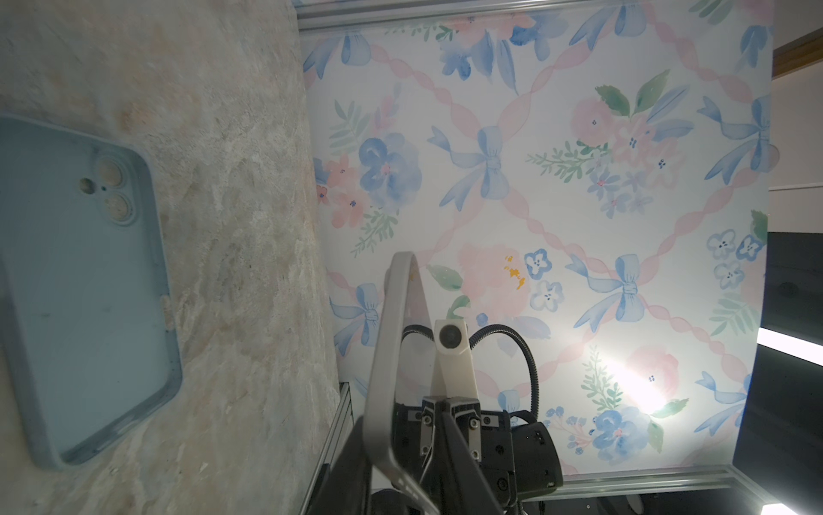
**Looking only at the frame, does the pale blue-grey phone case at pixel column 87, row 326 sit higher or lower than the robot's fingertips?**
higher

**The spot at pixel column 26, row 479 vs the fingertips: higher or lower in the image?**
lower

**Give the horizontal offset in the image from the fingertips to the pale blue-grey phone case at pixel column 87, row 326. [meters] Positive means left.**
+0.165

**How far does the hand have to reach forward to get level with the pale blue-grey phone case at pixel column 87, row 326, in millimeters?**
62

